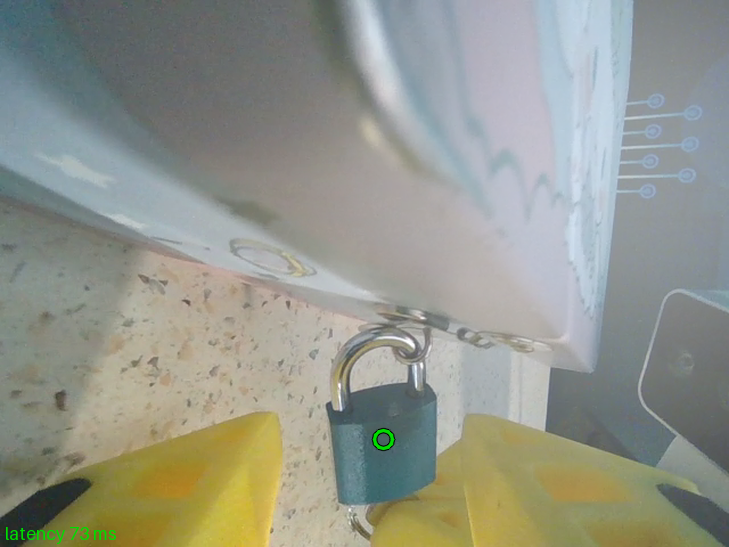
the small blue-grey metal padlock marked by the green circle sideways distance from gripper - right: 3 mm
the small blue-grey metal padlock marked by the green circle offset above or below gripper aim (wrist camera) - down: 2 mm
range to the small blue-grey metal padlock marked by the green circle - 95 mm
